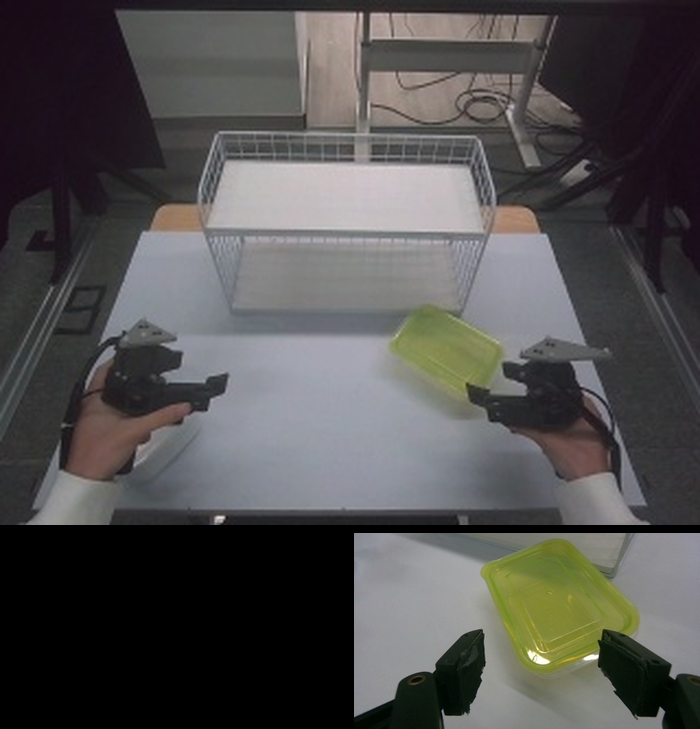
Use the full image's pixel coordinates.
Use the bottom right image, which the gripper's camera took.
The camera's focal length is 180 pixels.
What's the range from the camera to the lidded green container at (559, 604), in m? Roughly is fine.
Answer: The lidded green container at (559, 604) sits about 0.22 m away.
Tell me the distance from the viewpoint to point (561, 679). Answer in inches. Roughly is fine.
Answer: Looks like 7 in.
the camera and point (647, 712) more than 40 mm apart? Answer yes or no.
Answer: yes
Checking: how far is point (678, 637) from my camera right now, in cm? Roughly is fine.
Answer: The depth is 19 cm.
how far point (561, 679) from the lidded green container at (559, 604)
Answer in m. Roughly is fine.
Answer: Just about 0.09 m.
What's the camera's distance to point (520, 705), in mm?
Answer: Its depth is about 177 mm.
